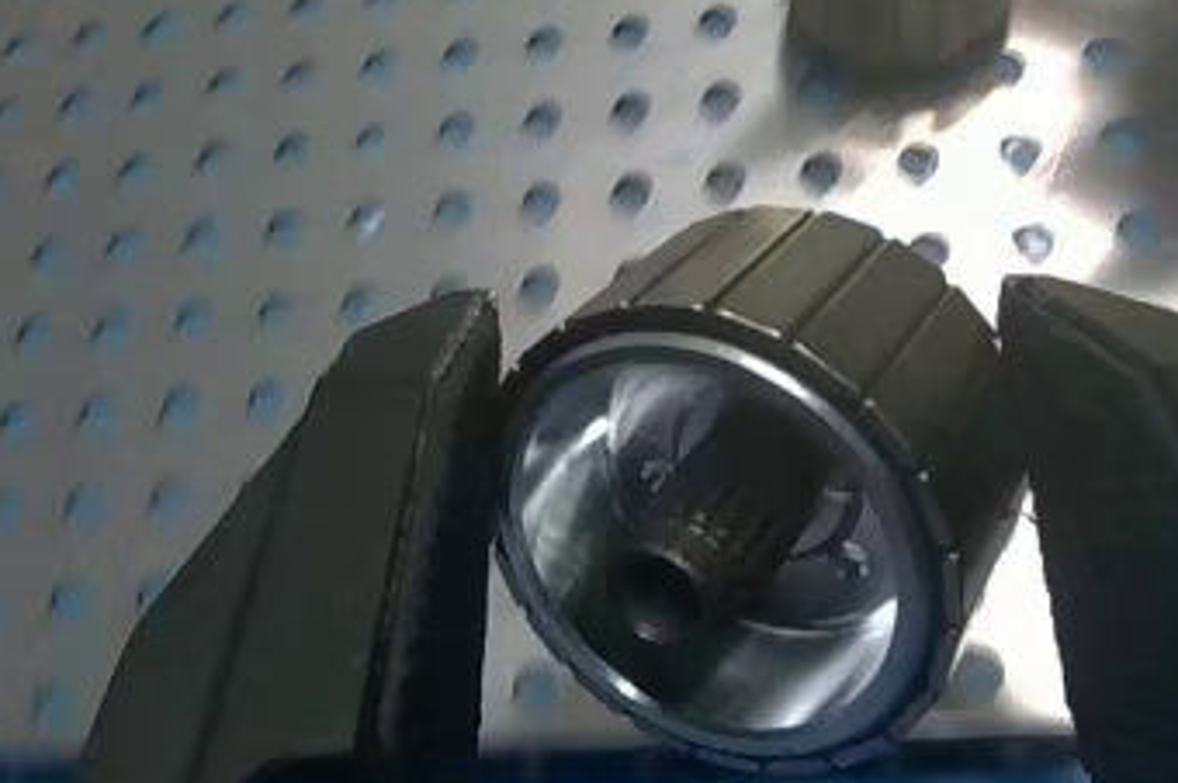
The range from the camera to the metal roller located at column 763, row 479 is 9 centimetres.
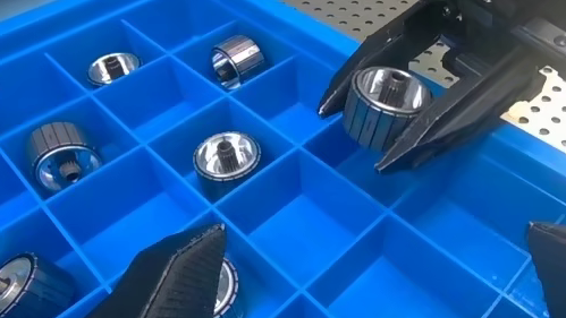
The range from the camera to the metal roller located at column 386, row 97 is 19 centimetres.
